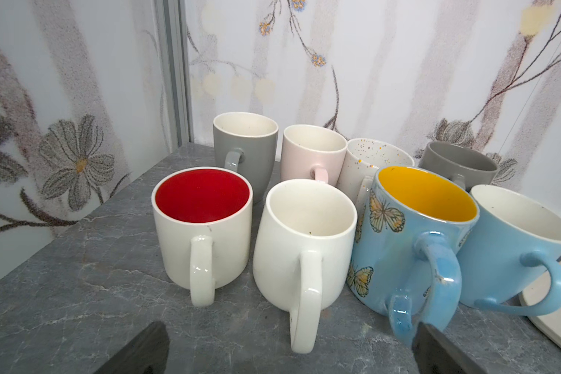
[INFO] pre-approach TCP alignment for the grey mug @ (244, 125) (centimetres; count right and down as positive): -6, -1
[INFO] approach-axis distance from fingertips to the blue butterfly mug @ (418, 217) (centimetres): 9
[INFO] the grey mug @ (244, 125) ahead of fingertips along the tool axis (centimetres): 28
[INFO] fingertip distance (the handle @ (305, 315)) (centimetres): 7
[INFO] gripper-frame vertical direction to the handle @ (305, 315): down
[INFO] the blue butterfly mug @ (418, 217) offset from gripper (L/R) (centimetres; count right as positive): +9
